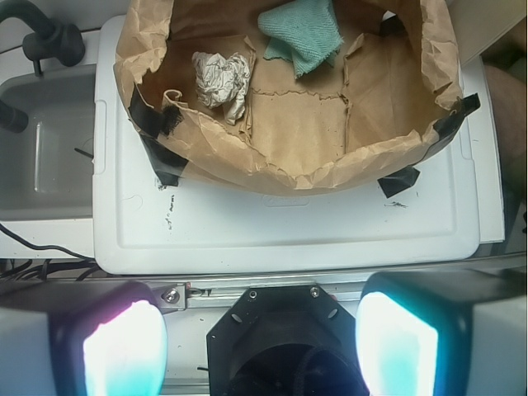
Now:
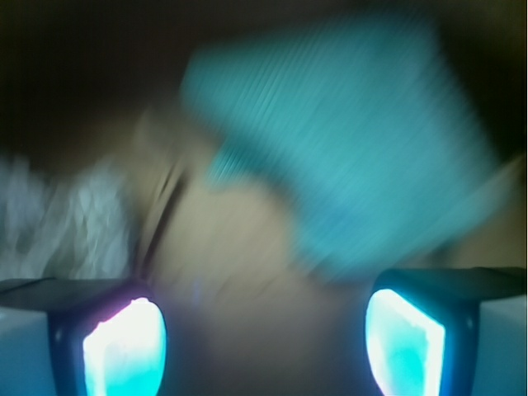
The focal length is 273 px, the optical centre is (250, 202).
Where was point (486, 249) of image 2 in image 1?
[357, 69]
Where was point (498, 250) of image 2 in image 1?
[362, 69]
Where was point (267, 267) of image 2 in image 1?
[277, 86]
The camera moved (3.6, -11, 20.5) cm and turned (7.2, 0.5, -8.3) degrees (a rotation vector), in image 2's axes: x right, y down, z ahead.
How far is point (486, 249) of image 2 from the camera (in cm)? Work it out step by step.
In image 1: (357, 69)
Lens distortion: too large to triangulate
Estimated depth ≈ 10.3 cm
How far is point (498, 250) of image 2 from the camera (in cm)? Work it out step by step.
In image 1: (362, 69)
Lens distortion: too large to triangulate
Estimated depth ≈ 10.2 cm
